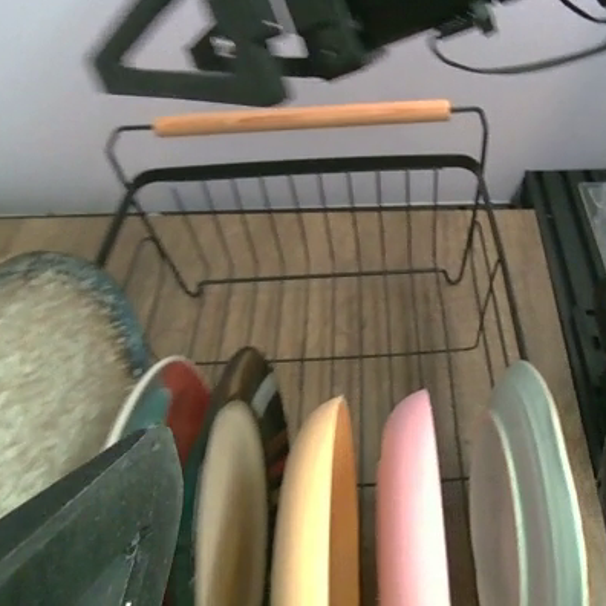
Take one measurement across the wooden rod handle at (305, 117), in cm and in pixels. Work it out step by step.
True size: about 24.9 cm
Edge pixels: (153, 126), (449, 109)
Size in pixels = sqrt((449 - 153)^2 + (126 - 109)^2) = 296 px
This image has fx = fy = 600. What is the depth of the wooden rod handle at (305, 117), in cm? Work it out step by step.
Distance from the camera = focal length * true size / size in pixels = 600 * 24.9 / 296 = 50.5 cm
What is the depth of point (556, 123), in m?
0.695
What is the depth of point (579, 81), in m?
0.657
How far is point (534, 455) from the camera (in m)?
0.302
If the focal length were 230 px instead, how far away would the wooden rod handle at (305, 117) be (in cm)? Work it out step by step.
Distance from the camera = focal length * true size / size in pixels = 230 * 24.9 / 296 = 19.3 cm
